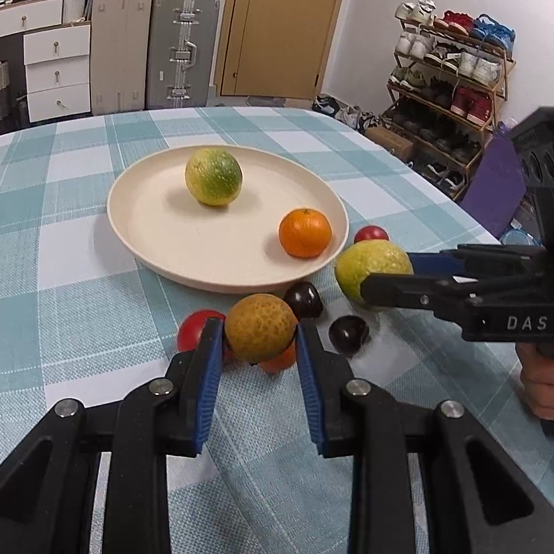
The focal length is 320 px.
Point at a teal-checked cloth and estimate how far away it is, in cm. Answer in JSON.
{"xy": [32, 308], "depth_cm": 16.6}
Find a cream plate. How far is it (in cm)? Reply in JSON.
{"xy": [229, 248], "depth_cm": 23.9}
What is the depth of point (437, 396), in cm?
16.7
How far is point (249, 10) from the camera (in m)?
1.737
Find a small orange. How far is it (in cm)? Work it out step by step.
Location: (303, 230)
Edges: (278, 233), (331, 233)
Size in pixels = 331 − 278 = 53 px
Real size ≈ 4.0 cm
Depth = focal length × real size ÷ size in pixels = 320 × 4.0 ÷ 53 = 24.2 cm
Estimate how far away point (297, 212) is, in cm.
23.4
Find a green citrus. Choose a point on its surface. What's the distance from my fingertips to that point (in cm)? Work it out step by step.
Where the fingertips would meet: at (259, 327), depth ≈ 13.1 cm
Green citrus: at (212, 172), depth ≈ 24.5 cm
Ahead = object depth − fingertip depth = 24.5 − 13.1 = 11.4 cm
Right of the fingertips ≈ -3.7 cm
Down from the fingertips ≈ -9.2 cm
Total distance = √(ahead² + right² + down²) = √(11.4² + (-3.7)² + (-9.2)²) = 15.1 cm
